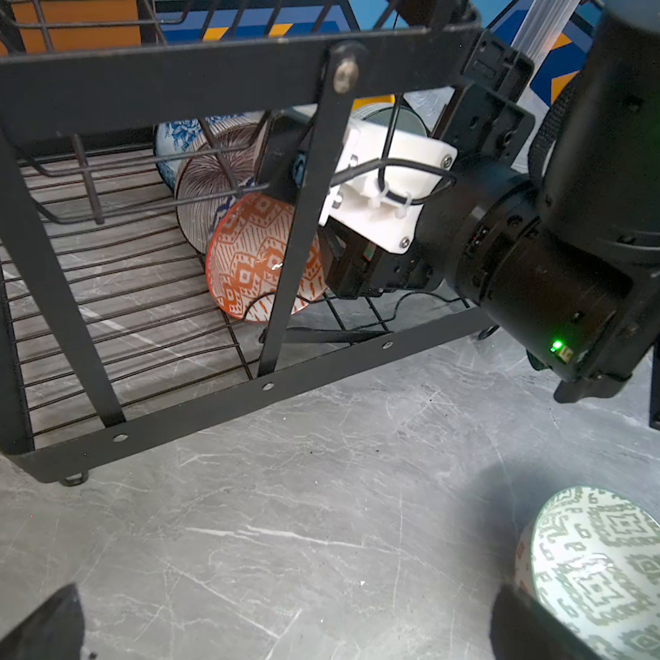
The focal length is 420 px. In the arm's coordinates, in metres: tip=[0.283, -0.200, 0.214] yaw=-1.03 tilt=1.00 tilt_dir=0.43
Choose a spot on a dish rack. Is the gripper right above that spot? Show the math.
Dish rack: pixel (161, 58)
Going straight down, the gripper lands at: (230, 626)
Gap right in the picture: about -0.039 m
Gap up in the picture: about 0.112 m
Picture right, in the arm's axes = (cos(yaw), sin(yaw)) = (cos(-1.03), sin(-1.03)) = (0.515, -0.857)
Picture up, in the arm's axes = (-sin(yaw), cos(yaw)) = (0.857, 0.515)
Move = gap right * picture right + gap up * picture up = -0.039 * (0.515, -0.857) + 0.112 * (0.857, 0.515) = (0.076, 0.091) m
New position = tip + move = (0.283, -0.200) + (0.076, 0.091) = (0.359, -0.109) m
Distance to move = sqrt(0.076^2 + 0.091^2) = 0.119 m
Lined up (within 0.02 m)? 0.119 >= 0.02, so no
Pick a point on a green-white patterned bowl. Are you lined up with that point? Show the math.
Green-white patterned bowl: pixel (604, 568)
Going straight down, the gripper lands at: (230, 626)
Gap right in the picture: about 0.269 m
Gap up in the picture: about 0.031 m
Picture right, in the arm's axes = (cos(yaw), sin(yaw)) = (cos(-1.03), sin(-1.03)) = (0.515, -0.857)
Picture up, in the arm's axes = (-sin(yaw), cos(yaw)) = (0.857, 0.515)
Move = gap right * picture right + gap up * picture up = 0.269 * (0.515, -0.857) + 0.031 * (0.857, 0.515) = (0.165, -0.215) m
New position = tip + move = (0.283, -0.200) + (0.165, -0.215) = (0.448, -0.415) m
Distance to move = sqrt(0.165^2 + (-0.215)^2) = 0.271 m
Lined up (within 0.02 m)? 0.271 >= 0.02, so no
